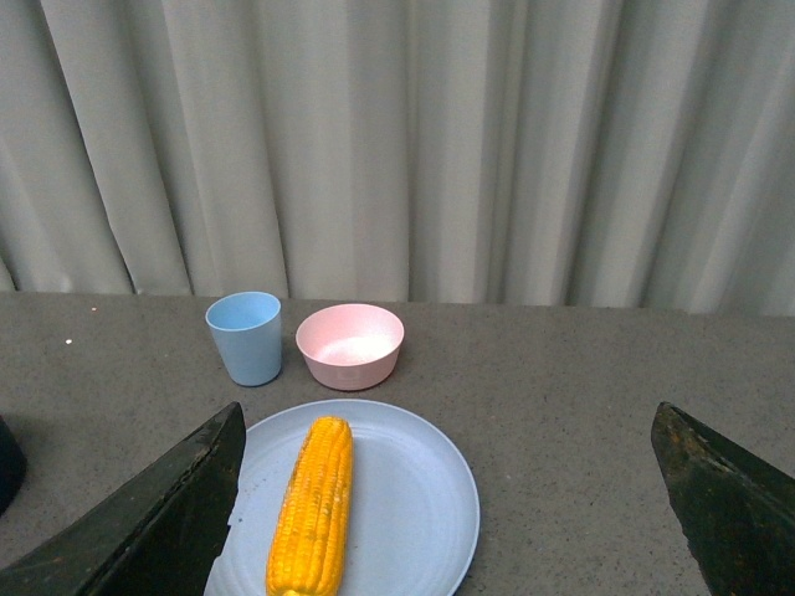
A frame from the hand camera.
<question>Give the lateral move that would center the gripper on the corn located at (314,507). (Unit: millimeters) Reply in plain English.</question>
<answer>The side-to-side move that centers the gripper on the corn located at (314,507) is 67 mm to the left.</answer>
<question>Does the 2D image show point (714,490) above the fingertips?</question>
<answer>No.</answer>
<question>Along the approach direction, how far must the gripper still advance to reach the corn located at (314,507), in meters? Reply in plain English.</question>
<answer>The axial distance from the jaws to the corn located at (314,507) is 0.152 m.</answer>
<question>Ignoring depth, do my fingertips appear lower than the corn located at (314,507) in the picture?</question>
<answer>No.</answer>
